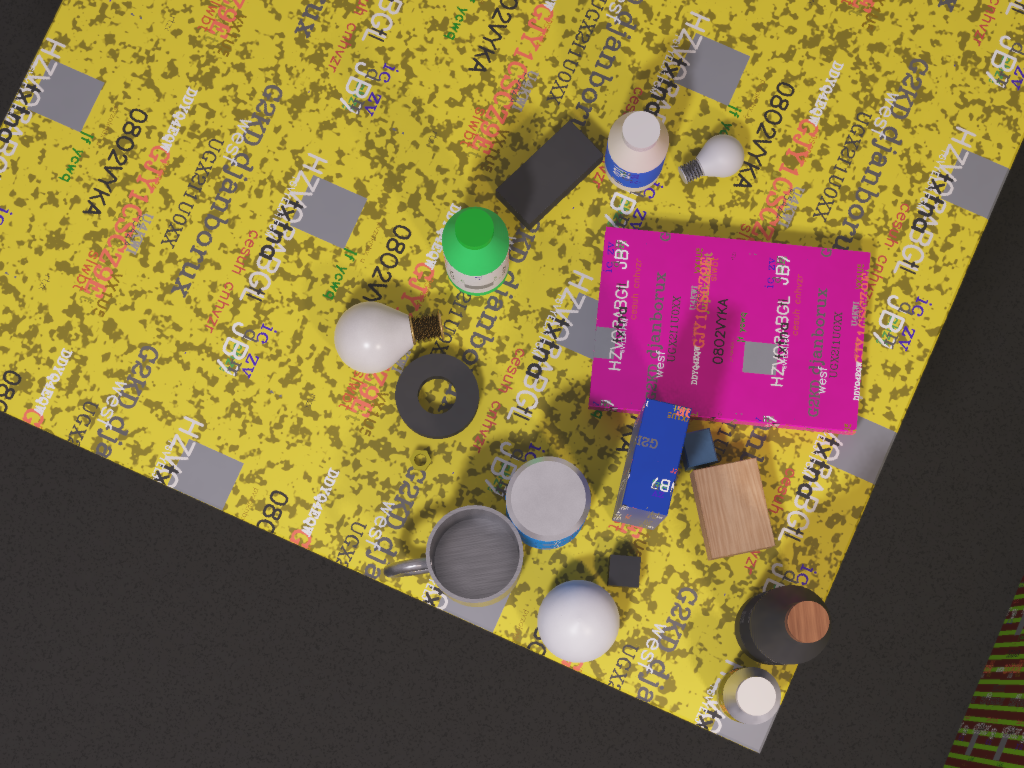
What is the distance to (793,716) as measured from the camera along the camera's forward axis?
2691mm

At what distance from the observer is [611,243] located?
5.991 ft

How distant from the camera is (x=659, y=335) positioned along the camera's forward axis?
181.6 cm

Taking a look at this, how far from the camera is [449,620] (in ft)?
8.878

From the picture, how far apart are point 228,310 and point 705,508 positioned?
1.413 ft

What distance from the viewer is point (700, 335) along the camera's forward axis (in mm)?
1816

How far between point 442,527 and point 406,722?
39.05 inches

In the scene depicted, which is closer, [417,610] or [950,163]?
[950,163]

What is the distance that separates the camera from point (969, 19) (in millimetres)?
1874

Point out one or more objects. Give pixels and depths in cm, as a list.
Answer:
- block (549, 175): 182.8 cm
- can (548, 502): 169.8 cm

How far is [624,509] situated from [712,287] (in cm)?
23.7

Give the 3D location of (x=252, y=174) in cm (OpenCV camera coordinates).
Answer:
(-21.9, -17.7, 185.6)

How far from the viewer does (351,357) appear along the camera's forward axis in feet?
5.868

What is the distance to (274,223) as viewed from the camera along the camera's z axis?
185.1 cm

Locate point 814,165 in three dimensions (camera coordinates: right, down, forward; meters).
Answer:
(0.256, -0.185, 1.857)

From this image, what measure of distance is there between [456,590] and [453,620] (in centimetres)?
90.8

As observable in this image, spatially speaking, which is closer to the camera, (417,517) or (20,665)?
(417,517)
